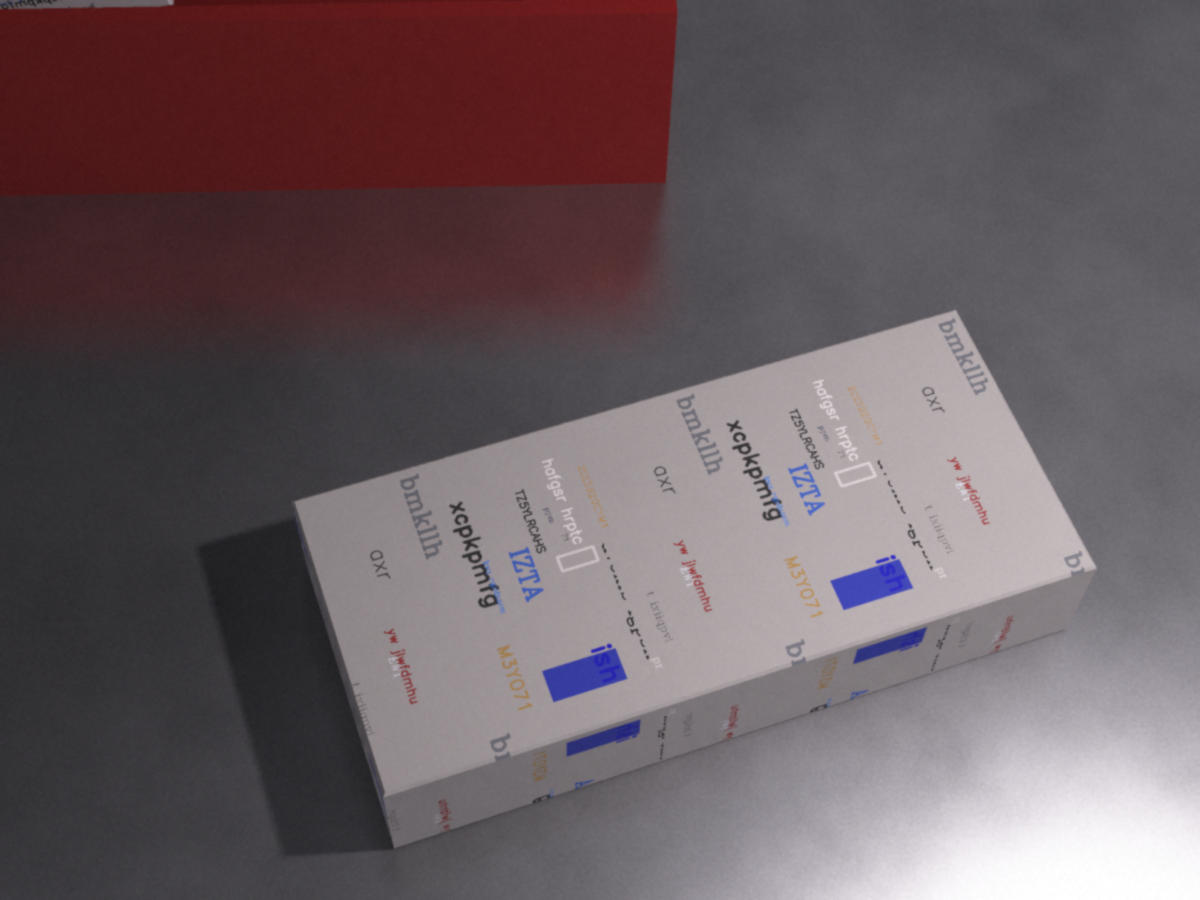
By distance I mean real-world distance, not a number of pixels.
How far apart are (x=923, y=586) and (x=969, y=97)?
0.20 m

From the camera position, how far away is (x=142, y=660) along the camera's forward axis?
521 mm

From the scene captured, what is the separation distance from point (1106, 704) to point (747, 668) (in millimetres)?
106

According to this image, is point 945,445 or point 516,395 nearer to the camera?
point 945,445

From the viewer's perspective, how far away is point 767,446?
0.52 metres

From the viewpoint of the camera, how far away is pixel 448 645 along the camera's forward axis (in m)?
0.48

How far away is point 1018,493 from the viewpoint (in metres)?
0.51

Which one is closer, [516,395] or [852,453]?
[852,453]

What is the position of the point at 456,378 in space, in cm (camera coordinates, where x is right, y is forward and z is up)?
(-4.2, 57.0, 2.1)

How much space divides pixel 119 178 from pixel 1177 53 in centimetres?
34.5

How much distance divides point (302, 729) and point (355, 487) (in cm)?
6.6

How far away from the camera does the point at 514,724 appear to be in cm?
47.4

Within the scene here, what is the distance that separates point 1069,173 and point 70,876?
365 millimetres

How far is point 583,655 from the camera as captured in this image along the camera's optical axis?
19.03 inches

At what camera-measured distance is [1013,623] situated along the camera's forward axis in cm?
51.2

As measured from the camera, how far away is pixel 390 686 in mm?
478

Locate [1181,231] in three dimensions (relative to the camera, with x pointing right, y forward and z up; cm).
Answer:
(18.1, 60.3, 6.8)

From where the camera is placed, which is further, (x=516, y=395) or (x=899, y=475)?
(x=516, y=395)

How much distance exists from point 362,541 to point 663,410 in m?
0.09

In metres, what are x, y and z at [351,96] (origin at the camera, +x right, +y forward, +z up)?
(-0.073, 0.570, 0.104)

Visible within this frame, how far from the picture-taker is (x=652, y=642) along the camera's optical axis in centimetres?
48.6
